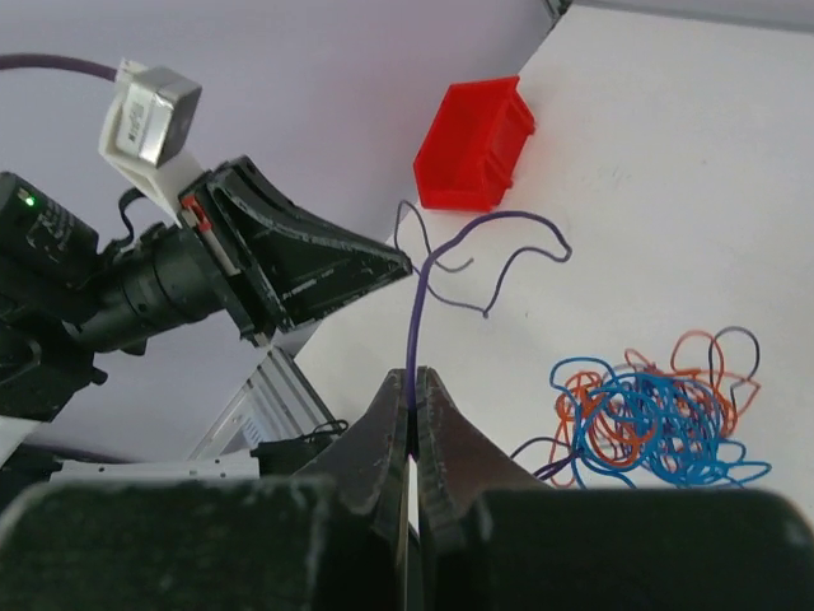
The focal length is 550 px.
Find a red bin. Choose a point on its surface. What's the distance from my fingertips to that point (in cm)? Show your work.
Where the fingertips would meet: pixel (410, 370), depth ≈ 14.9 cm
Red bin: pixel (472, 107), depth ≈ 76.2 cm
Forward = object depth − fingertip depth = 76.2 − 14.9 = 61.3 cm
Right of the fingertips ≈ 8.2 cm
Down from the fingertips ≈ -29.3 cm
Total distance = √(forward² + right² + down²) = √(61.3² + 8.2² + (-29.3)²) = 68.4 cm
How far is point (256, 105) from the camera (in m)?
0.71
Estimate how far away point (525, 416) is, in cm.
59.2
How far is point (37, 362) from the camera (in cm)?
31.6
